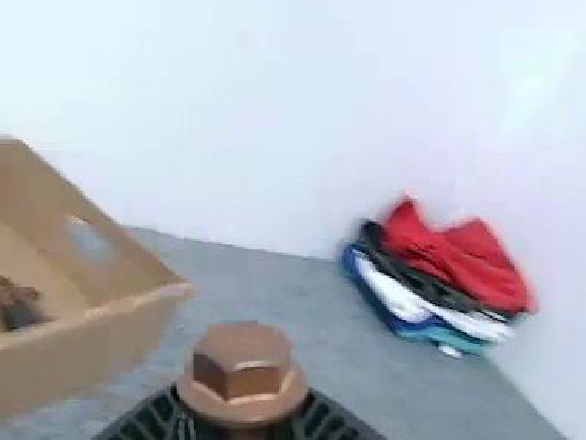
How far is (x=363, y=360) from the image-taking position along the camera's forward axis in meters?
0.650

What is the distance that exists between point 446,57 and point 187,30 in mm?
295

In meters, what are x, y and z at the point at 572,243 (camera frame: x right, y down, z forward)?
(0.304, 0.026, 0.765)

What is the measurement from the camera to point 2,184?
1.747 ft

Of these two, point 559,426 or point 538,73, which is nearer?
point 559,426

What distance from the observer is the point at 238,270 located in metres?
0.679

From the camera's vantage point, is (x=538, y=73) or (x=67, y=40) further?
(x=538, y=73)

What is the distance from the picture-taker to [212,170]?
66.5 centimetres

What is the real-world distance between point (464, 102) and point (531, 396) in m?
0.335

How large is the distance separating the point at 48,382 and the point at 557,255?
0.582 metres

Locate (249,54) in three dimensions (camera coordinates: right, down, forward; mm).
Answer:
(-38, -143, 618)

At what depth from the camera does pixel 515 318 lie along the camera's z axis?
0.780m

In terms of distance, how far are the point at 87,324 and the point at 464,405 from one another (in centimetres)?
42.7

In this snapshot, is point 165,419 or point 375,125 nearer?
point 165,419

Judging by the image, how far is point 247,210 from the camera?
2.346 ft

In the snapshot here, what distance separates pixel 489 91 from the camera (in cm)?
80.0

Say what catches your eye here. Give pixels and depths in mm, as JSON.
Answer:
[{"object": "bolt", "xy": [239, 369], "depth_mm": 108}]

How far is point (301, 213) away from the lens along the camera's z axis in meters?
0.758
